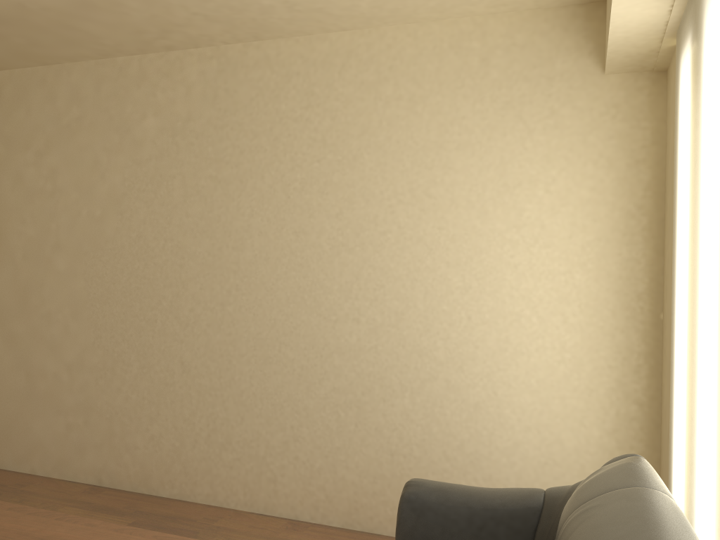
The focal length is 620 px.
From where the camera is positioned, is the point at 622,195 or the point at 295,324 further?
the point at 295,324

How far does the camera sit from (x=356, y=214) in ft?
12.3

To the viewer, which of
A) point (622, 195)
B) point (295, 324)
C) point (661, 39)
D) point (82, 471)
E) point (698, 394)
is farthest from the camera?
point (82, 471)

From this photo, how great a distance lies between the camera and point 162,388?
13.7ft

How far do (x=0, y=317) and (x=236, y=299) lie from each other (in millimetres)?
2024

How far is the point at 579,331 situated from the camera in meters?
3.30

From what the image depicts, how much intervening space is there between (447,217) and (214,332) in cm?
168

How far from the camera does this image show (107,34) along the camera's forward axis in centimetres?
402

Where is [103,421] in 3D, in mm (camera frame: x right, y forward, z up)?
(-1770, 4307, -1047)

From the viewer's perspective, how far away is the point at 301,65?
3.93 metres

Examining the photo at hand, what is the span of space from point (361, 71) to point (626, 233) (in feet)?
5.89

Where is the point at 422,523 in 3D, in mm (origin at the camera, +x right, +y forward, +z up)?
(237, 2376, -966)

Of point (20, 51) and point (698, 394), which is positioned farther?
point (20, 51)

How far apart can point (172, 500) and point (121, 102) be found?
2.74m

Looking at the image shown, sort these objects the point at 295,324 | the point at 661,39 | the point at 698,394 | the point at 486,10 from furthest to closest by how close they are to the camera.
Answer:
the point at 295,324 → the point at 486,10 → the point at 661,39 → the point at 698,394

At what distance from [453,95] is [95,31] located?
2.33m

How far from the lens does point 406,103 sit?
3.69 m

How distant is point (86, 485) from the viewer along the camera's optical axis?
14.1 feet

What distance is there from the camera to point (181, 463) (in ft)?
13.4

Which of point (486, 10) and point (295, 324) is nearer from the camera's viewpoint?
point (486, 10)

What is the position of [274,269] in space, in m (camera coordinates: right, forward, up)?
(-0.54, 3.92, 0.00)

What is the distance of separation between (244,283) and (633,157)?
7.84 feet

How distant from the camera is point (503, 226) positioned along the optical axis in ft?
11.4
